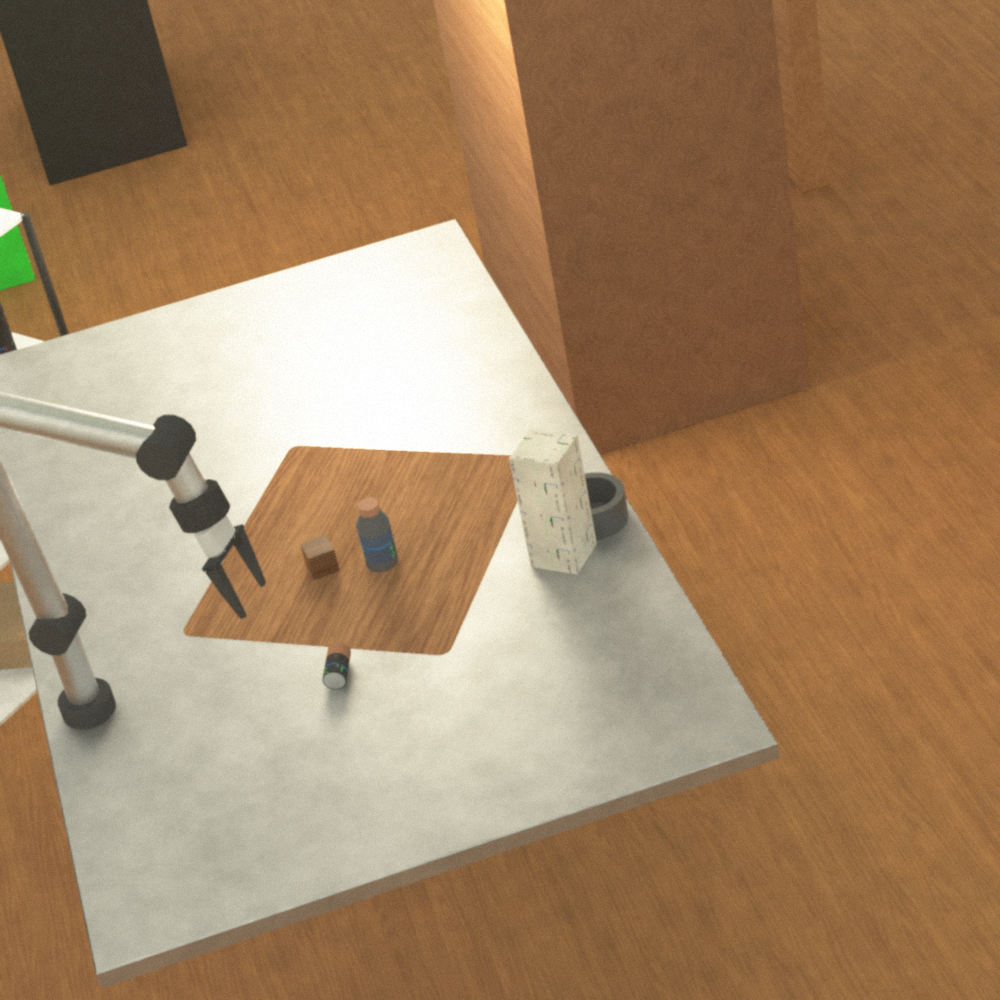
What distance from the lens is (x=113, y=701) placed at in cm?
313.7

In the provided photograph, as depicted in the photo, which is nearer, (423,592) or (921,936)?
(423,592)

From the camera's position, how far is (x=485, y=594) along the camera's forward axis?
3.22 meters

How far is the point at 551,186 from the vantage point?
4193 mm

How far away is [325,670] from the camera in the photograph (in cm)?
309.5

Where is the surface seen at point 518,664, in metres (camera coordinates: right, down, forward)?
(0.025, 0.224, 3.085)

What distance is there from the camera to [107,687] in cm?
313.3

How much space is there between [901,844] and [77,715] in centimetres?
134.3

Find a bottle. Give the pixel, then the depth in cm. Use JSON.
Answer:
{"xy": [376, 536], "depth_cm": 325.5}

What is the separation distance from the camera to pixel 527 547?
322.5 cm

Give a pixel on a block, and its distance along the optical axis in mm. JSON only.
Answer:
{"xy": [320, 557], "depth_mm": 3287}

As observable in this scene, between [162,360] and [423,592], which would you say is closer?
[423,592]

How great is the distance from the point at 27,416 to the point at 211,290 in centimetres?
255.0

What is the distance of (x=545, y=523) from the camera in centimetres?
317.9

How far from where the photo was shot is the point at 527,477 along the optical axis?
313.8cm

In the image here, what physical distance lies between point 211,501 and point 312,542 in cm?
47.5

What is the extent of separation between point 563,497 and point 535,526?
0.262 ft

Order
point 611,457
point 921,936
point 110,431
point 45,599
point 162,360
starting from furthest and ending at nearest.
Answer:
point 611,457 > point 162,360 > point 921,936 > point 45,599 > point 110,431

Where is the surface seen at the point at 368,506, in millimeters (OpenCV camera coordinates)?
(-188, 9, 3244)
